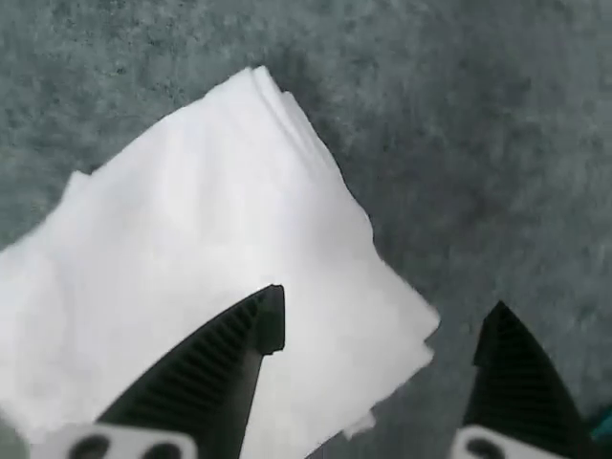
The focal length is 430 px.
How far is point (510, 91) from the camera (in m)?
0.204
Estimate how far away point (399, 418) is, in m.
0.210
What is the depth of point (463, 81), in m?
0.201
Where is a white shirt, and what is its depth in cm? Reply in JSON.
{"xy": [221, 240], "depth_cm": 19.3}
